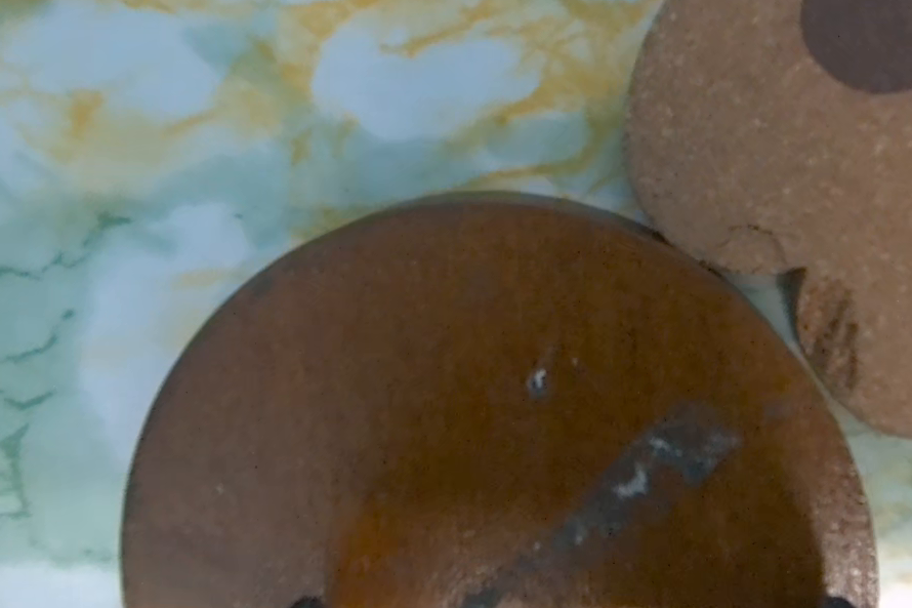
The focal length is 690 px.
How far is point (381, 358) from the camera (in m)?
0.09
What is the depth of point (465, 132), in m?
0.10
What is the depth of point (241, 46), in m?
0.10
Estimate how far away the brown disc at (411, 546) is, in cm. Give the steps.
Physical span: about 10.8 cm
Edge pixels: (122, 546), (874, 546)
Span in pixels = 874 - 122 = 752 px
Distance = focal length * physical span / span in pixels = 690 * 10.8 / 752 = 9.9 cm
